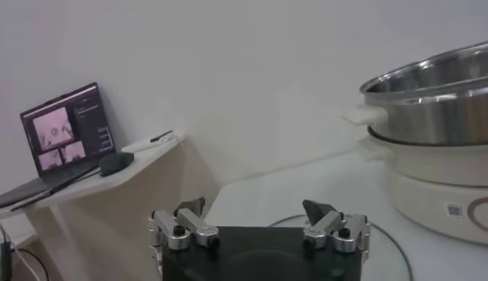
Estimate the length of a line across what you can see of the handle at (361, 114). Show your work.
Real size ≈ 6.5 cm
Endpoints: (342, 116), (386, 113)
Size in the image = √((386 - 342)² + (116 - 113)²) = 44 px
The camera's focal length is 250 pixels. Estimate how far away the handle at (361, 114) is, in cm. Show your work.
Distance = focal length × real size / size in the image = 250 × 6.5 / 44 = 36.9 cm
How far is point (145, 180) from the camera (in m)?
0.903
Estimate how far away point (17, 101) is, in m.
0.908
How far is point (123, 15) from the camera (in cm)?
75.4
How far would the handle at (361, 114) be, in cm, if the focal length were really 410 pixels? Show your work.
Distance = focal length × real size / size in the image = 410 × 6.5 / 44 = 60.6 cm
